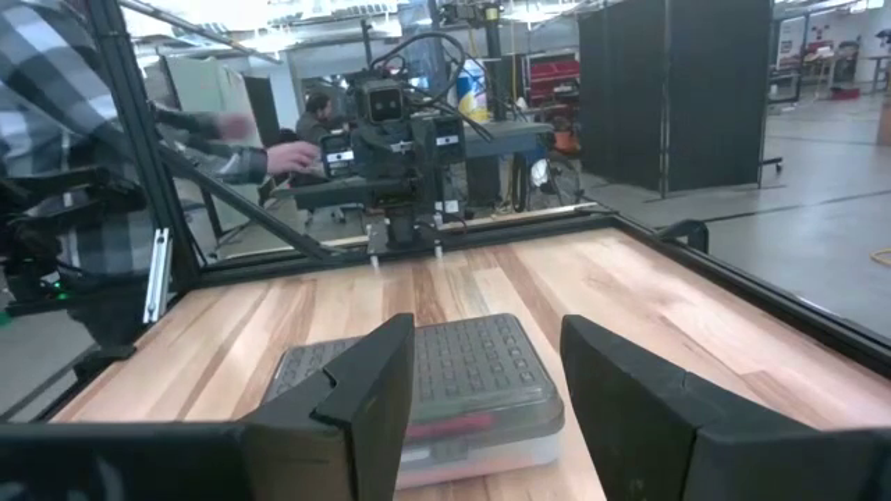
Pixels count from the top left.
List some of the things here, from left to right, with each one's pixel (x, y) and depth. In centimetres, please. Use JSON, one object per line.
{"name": "black partition panel", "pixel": [621, 43], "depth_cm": 406.6}
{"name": "black partition panel", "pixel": [717, 78], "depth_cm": 369.8}

